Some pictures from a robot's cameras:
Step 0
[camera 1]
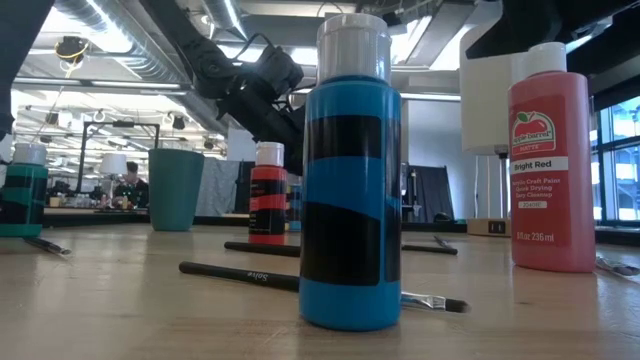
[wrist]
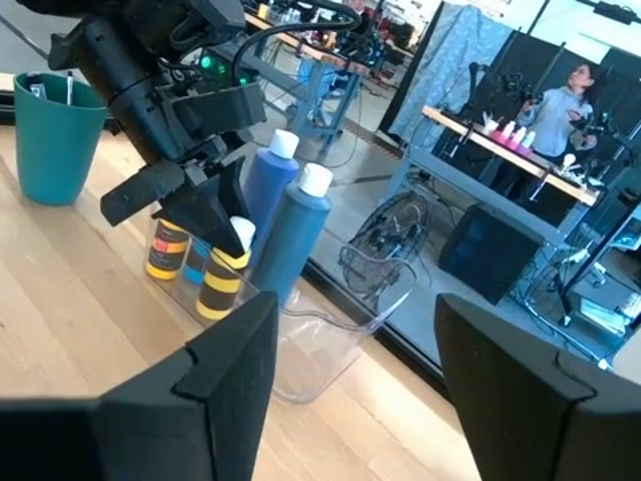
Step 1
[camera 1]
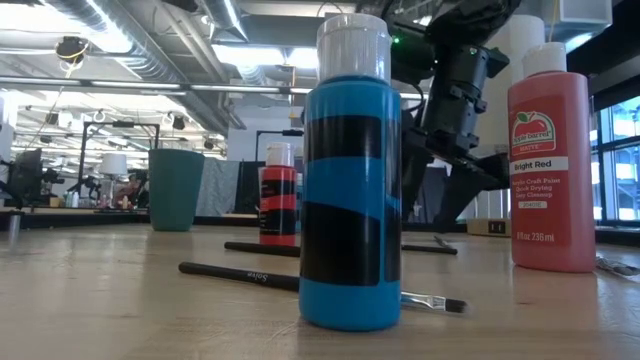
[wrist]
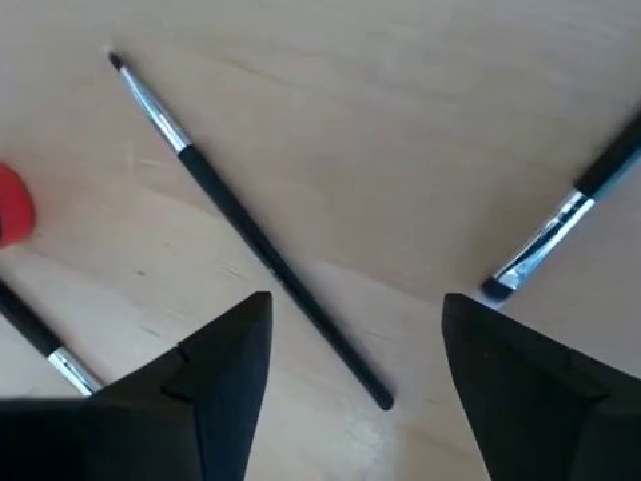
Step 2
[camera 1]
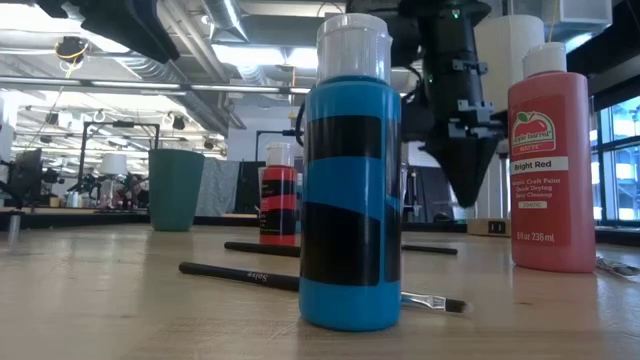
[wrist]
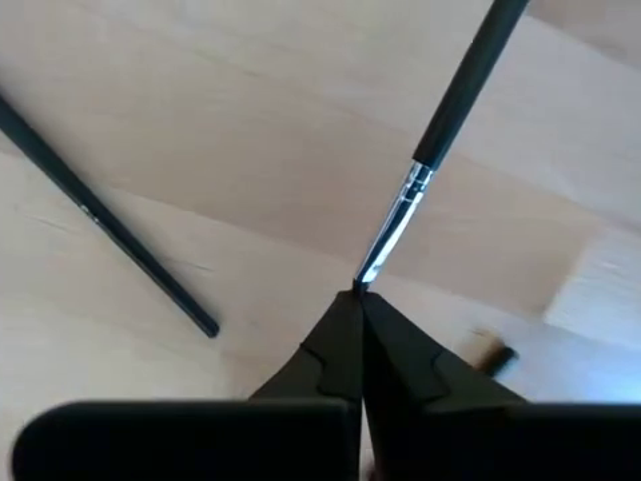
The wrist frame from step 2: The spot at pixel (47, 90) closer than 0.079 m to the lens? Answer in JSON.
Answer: {"result": false}
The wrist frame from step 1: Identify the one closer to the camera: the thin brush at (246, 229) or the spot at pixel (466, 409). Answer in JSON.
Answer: {"result": "spot at pixel (466, 409)"}
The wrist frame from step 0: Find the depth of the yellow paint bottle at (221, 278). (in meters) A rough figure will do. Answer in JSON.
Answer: {"result_m": 0.4}
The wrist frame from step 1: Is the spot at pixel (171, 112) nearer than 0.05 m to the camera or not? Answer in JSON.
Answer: {"result": false}
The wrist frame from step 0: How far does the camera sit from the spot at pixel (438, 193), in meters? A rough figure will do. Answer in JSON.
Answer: {"result_m": 3.4}
